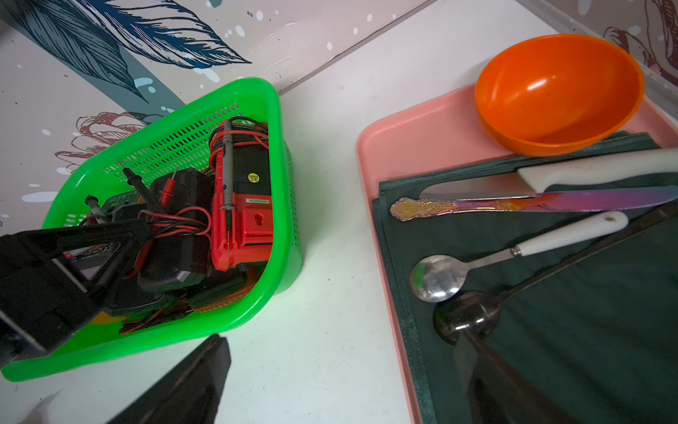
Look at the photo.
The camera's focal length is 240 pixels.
Question: Hey, quick one: is the orange bowl at x=561, y=89 or the green basket at x=170, y=143 closer to the gripper's fingertips?
Answer: the orange bowl

Question: The orange bowl at x=561, y=89 is the destination. Which way should the pink tray at x=434, y=137 be pushed: left or right?
Answer: right

Question: Does 7 inches of forward motion undershoot the pink tray at x=434, y=137, in terms of where the gripper's fingertips end up?
Answer: yep

